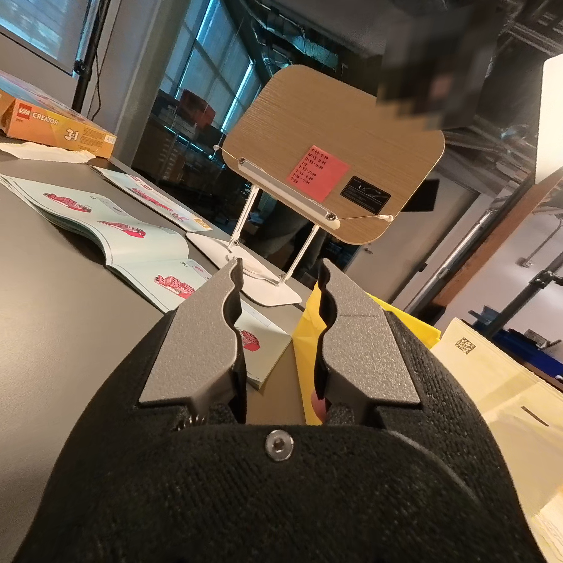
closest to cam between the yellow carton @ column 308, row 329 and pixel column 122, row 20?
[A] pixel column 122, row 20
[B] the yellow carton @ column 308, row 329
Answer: [B] the yellow carton @ column 308, row 329
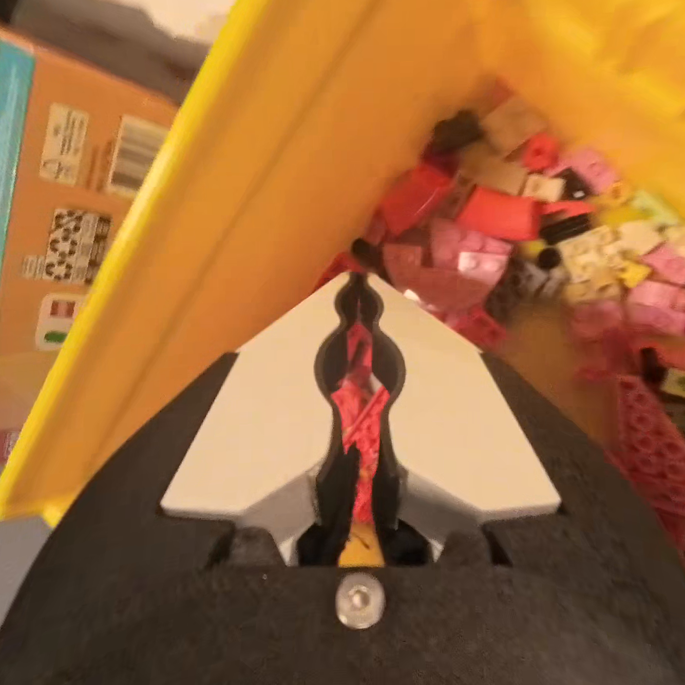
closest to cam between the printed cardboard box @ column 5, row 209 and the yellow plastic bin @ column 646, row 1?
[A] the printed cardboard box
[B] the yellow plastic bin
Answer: [B] the yellow plastic bin
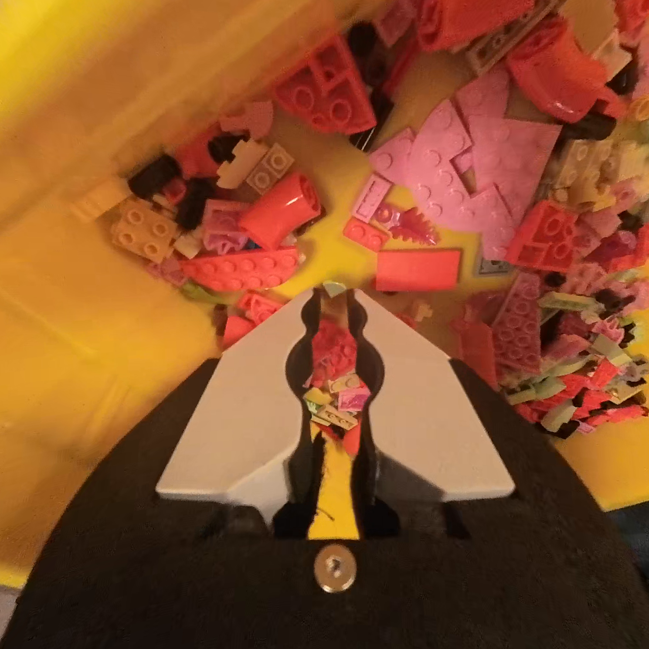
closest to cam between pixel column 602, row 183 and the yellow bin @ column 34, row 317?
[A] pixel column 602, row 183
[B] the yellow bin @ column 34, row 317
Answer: [B] the yellow bin @ column 34, row 317
